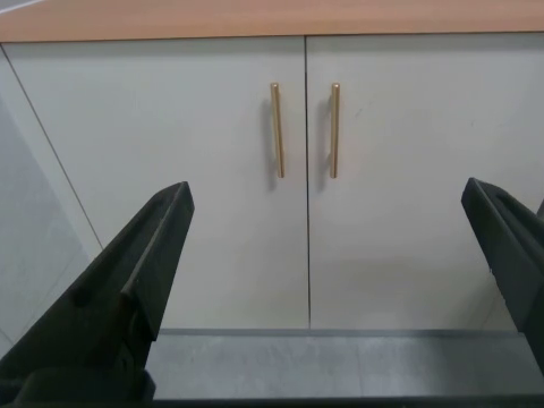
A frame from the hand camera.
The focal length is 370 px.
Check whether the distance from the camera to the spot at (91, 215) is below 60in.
yes

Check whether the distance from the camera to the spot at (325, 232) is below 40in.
yes

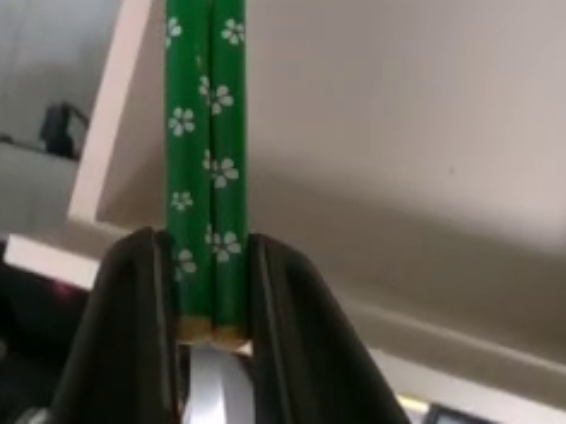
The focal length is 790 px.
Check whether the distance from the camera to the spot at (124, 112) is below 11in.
no

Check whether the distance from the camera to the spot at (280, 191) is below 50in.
yes

